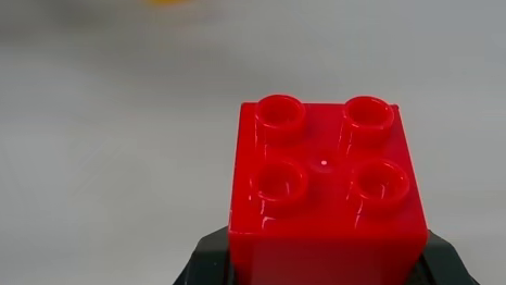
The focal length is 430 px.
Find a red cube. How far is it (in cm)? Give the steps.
Location: (327, 231)
Opposite edges: (232, 210), (423, 213)
Size in pixels = √((423 − 232)² + (213 − 210)²) = 191 px
True size ≈ 3.1 cm
Depth = focal length × true size ÷ size in pixels = 430 × 3.1 ÷ 191 = 7.0 cm
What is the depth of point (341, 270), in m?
0.07
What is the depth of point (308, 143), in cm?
7.8
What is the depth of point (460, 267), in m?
0.07
